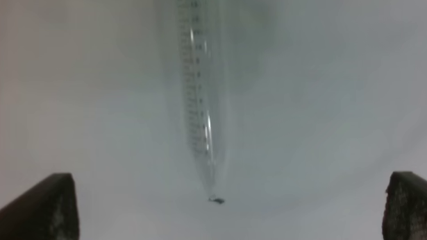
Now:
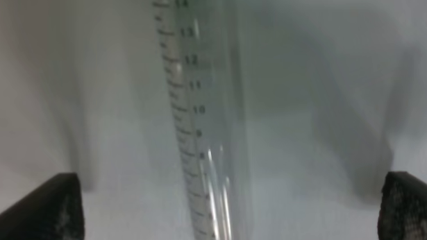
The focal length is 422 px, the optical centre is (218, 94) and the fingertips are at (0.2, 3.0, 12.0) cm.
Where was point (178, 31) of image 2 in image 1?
[190, 5]
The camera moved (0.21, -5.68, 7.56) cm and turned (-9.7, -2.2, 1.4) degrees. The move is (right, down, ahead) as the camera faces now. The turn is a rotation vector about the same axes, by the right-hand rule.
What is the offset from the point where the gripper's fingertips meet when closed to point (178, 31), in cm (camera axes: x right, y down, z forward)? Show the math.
In image 1: (190, 5)
Lens distortion: small
With the camera's turn undone = (190, 5) rotated by (9.7, 2.2, -1.4) degrees = (202, -72)
Parallax in y = -72 - 31 = -103 px
Pixels from centre = -72 - 94 = -166 px
Depth = (focal length * move down - pixels from centre * move ahead) / parallax = (422 * (-5.68) - (-166) * 7.56) / (-103) = (-2396.96 - (-1254.96)) / (-103) = -1142 / (-103) = 11.1 cm
Right of the camera = (x - centre x) * depth / focal length = (178 - 218) * 11.1 / 422 = -1.1 cm
Down from the camera = (y - centre y) * depth / focal length = (31 - 94) * 11.1 / 422 = -1.7 cm
From the fingertips = (right, down, depth) - fingertips = (-1.1, -1.7, 11.1) - (0.2, 3.0, 12.0) = (-1.3, -4.7, -0.9) cm
Would closing now pinch that exact spot? no
